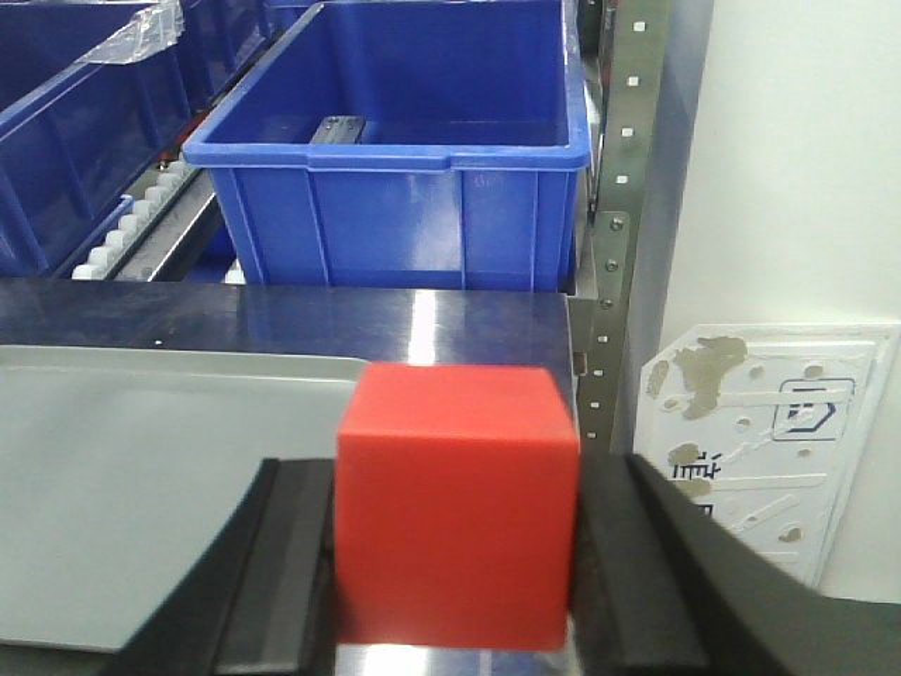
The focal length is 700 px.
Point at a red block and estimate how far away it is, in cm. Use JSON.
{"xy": [458, 468], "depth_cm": 9.0}
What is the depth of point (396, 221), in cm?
64.3
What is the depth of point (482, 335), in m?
0.595
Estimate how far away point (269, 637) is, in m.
0.079
